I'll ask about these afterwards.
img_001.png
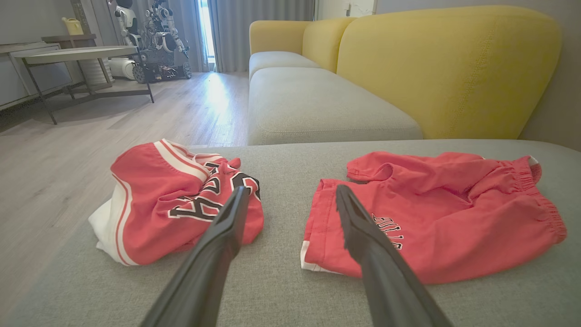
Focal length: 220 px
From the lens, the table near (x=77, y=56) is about 147 cm away.
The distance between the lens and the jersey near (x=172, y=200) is 22 cm.
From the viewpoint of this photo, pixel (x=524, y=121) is 68 cm away.
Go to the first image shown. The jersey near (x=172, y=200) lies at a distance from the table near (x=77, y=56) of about 204 cm.
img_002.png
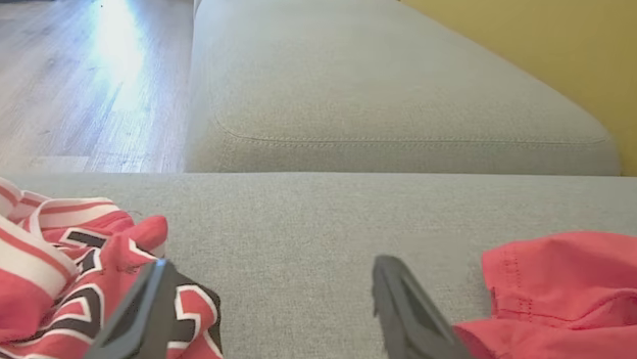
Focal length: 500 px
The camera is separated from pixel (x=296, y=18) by 101 cm.
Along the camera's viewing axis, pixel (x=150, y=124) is 142 cm out.
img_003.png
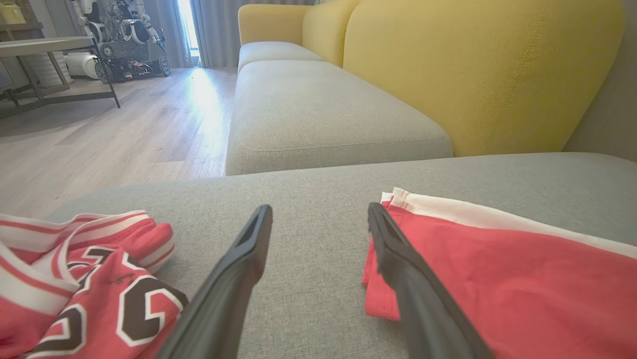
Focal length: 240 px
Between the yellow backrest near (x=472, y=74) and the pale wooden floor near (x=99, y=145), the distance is 166 cm.
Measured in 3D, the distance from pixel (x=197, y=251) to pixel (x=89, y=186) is 106 cm.
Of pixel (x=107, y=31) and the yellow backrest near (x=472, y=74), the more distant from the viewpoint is pixel (x=107, y=31).
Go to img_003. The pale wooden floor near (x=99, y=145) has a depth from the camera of 123 cm.
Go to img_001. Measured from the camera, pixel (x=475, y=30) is 58 cm away.
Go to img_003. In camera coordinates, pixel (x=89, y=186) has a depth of 93 cm.
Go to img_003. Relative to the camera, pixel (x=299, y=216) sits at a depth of 27 cm.
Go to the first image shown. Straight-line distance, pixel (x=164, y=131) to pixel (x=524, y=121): 178 cm.
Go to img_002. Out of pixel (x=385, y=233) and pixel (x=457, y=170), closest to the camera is pixel (x=385, y=233).
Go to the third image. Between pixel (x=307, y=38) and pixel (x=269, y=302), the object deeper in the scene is pixel (x=307, y=38).
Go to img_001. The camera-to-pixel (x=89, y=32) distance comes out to 238 cm.
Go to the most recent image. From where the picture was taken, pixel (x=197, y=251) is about 23 cm away.
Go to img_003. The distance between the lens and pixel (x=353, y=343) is 16 cm.
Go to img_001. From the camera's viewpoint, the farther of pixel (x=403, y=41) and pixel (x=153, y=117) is pixel (x=153, y=117).
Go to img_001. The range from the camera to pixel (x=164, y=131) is 146 cm.
